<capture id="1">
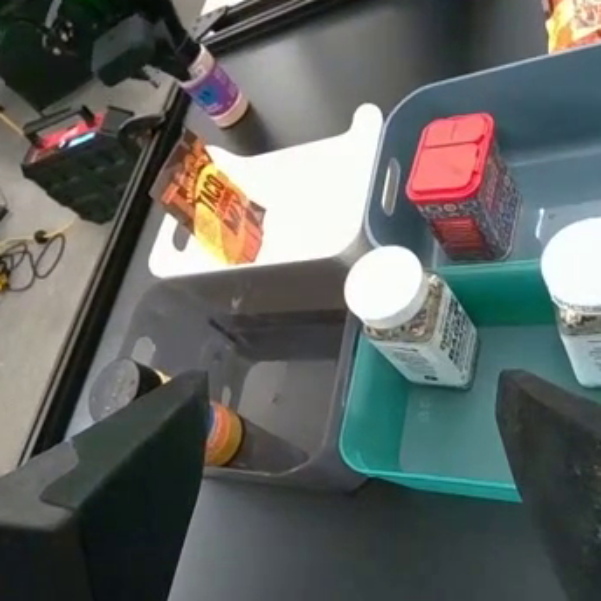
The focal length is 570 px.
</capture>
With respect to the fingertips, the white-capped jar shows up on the right side of the frame.
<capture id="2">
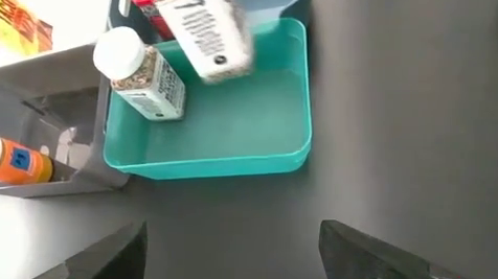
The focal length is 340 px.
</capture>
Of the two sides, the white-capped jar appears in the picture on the left.
